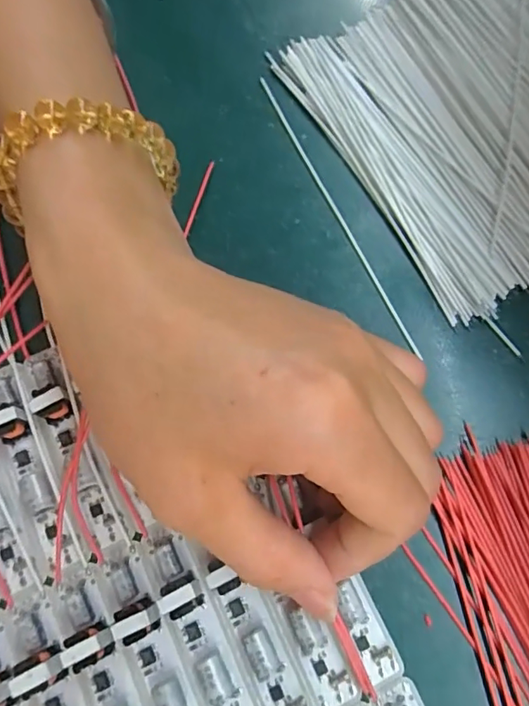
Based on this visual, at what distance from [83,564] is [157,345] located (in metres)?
0.092

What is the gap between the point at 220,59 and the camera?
0.235 m

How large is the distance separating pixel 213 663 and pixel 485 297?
0.156 m

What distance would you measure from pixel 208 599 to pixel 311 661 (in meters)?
0.038

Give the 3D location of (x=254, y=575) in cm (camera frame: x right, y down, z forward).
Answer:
(-0.2, 5.9, 13.2)

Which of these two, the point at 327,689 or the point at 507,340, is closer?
the point at 327,689

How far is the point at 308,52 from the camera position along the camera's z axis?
227 mm

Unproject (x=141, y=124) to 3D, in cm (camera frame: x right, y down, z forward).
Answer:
(-3.6, -6.8, 16.0)

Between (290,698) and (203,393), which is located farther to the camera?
(290,698)

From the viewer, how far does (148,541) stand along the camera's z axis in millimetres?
171

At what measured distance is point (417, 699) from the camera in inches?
5.85

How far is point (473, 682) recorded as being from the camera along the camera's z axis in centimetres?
14.9

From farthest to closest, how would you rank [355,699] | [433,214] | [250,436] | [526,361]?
[433,214]
[526,361]
[355,699]
[250,436]

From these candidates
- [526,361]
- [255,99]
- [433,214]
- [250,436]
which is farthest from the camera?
[255,99]

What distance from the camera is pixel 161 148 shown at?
0.557 ft

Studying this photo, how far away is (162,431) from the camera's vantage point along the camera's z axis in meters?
0.119

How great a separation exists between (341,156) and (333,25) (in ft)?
0.216

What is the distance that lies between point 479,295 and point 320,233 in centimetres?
6.7

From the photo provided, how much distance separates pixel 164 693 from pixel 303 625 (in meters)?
0.044

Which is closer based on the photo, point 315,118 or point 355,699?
point 355,699

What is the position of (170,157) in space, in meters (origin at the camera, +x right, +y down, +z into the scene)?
(-0.030, -0.064, 0.175)

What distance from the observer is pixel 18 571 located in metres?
0.169

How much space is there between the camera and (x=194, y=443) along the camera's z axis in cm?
11.7
